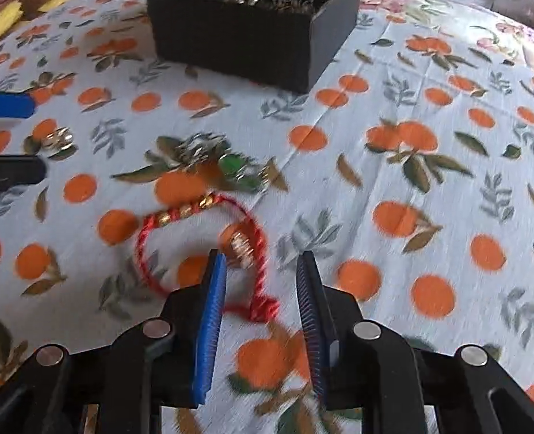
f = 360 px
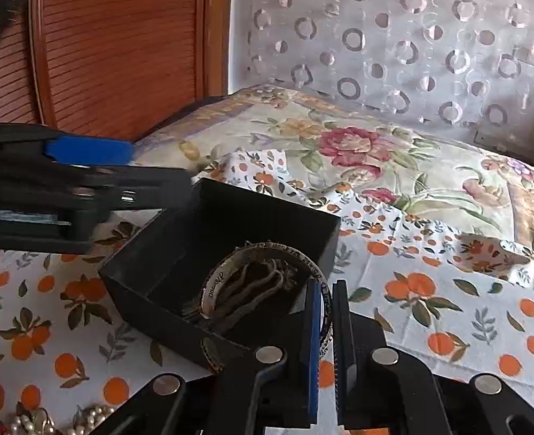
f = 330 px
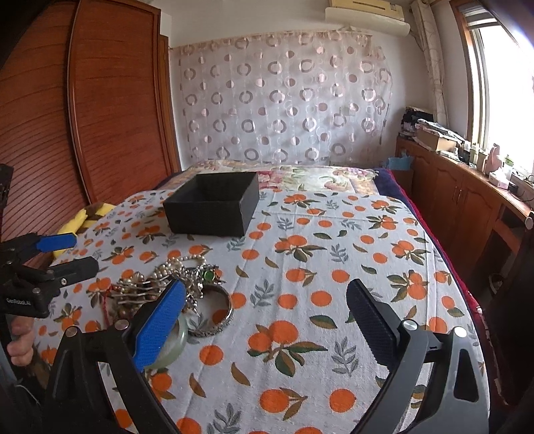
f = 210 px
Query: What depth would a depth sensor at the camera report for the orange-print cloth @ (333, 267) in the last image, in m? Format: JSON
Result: {"estimate_m": 0.236}
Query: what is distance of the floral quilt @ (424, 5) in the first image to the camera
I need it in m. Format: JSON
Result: {"estimate_m": 0.941}
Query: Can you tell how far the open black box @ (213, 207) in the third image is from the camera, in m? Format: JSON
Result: {"estimate_m": 0.277}
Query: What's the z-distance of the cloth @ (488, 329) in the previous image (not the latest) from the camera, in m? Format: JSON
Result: {"estimate_m": 0.211}
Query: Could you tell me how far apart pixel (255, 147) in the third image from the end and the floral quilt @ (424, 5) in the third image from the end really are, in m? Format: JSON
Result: {"estimate_m": 1.129}
